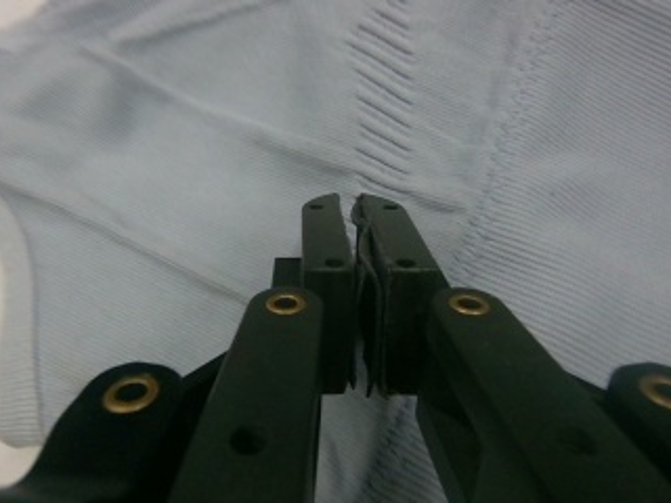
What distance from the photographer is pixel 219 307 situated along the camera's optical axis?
10.6 cm

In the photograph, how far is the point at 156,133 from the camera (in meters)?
0.13

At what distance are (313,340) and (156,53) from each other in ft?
0.37

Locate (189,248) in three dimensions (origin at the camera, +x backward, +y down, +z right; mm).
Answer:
(-110, -1, -36)

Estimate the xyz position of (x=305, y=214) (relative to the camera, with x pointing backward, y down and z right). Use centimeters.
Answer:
(-10.0, -0.8, -0.7)

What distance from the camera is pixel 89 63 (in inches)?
5.29

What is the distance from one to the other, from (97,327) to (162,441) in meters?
0.06

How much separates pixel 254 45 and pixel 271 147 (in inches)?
1.43

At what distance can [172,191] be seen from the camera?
0.388ft

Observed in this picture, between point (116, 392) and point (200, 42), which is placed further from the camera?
point (200, 42)

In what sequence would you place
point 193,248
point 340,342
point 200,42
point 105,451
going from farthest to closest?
point 200,42 > point 193,248 > point 340,342 > point 105,451

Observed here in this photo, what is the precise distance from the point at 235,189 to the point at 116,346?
0.156ft

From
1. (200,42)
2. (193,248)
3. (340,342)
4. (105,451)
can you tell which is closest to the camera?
(105,451)

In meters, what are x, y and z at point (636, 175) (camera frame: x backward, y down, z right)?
(-0.121, -0.020, 0.078)

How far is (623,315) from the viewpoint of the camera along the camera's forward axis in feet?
0.35

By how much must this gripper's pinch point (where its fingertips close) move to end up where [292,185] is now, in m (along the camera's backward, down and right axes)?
(-0.003, -0.019, -0.016)

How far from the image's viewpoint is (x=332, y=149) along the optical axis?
11.6cm

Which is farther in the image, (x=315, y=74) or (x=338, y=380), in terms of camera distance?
(x=315, y=74)

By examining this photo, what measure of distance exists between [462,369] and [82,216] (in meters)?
0.10

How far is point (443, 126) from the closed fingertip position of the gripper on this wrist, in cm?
4.2

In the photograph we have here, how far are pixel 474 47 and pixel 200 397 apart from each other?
0.364ft

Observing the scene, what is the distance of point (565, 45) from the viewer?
4.82 inches

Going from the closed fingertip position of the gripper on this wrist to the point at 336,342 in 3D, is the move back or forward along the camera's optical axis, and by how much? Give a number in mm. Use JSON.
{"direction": "back", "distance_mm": 28}

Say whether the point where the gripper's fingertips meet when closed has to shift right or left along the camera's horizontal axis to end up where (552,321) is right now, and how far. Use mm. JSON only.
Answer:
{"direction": "right", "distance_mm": 45}

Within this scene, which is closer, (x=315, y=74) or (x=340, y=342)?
(x=340, y=342)

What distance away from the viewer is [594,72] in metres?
0.12

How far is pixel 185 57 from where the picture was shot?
0.442ft
